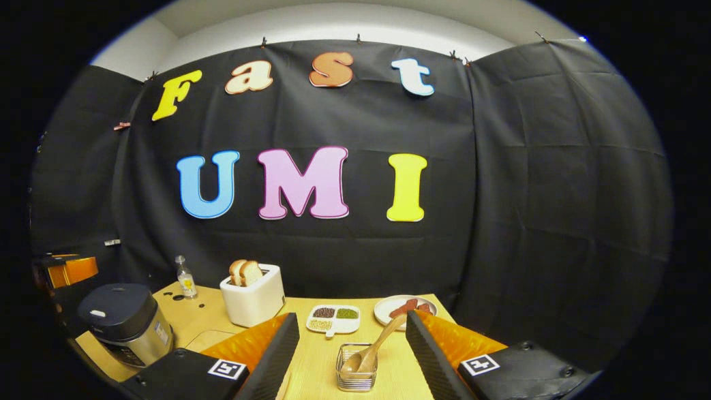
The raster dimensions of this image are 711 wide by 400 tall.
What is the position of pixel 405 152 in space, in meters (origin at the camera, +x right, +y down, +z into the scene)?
(0.220, -0.236, 0.918)

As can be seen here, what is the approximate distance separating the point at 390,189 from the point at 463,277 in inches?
25.73

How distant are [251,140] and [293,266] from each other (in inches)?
24.14

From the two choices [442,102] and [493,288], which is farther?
[442,102]

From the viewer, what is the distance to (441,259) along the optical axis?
3.107ft

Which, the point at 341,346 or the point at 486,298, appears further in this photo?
the point at 486,298

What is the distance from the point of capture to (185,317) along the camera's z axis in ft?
1.48

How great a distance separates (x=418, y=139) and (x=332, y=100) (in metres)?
0.43

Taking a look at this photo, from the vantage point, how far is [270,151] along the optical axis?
2.620 feet

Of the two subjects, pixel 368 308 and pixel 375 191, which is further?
pixel 375 191

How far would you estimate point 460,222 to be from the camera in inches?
38.05

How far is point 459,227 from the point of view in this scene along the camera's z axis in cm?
96.5

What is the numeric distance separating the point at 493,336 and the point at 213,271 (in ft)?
4.58

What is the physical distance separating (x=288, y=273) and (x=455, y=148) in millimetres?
1007

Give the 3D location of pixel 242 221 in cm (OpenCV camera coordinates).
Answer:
(-45.4, 9.2, 78.7)

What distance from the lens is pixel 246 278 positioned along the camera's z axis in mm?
519

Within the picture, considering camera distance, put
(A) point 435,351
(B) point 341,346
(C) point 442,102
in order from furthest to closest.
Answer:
1. (C) point 442,102
2. (B) point 341,346
3. (A) point 435,351

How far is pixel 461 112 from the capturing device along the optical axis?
3.281 ft

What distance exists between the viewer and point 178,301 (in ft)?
1.76

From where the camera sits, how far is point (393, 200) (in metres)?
0.90

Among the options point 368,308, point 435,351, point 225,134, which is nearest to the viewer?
point 435,351

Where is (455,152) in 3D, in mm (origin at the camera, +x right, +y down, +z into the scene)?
(487, -274, 970)

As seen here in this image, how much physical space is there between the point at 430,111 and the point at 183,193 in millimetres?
1220
